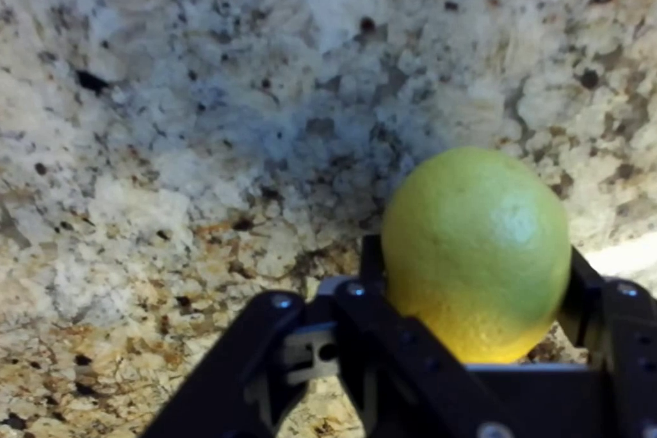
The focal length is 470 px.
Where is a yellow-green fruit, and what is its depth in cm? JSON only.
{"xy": [475, 248], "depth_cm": 12.2}
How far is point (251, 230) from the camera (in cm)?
18.3
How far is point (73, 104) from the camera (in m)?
0.16
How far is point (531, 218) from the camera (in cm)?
12.4
